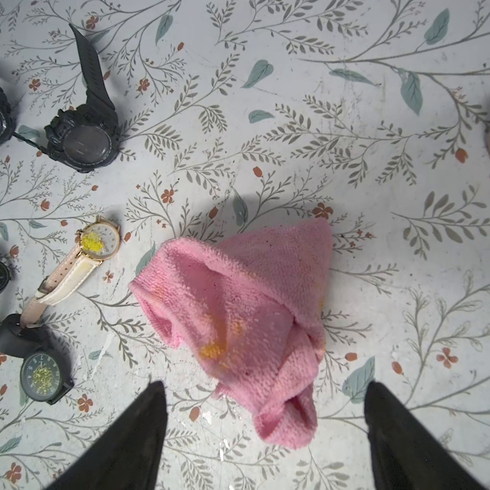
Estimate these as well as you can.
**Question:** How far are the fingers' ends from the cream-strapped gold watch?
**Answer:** 214 mm

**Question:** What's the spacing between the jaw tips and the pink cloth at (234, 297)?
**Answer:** 79 mm

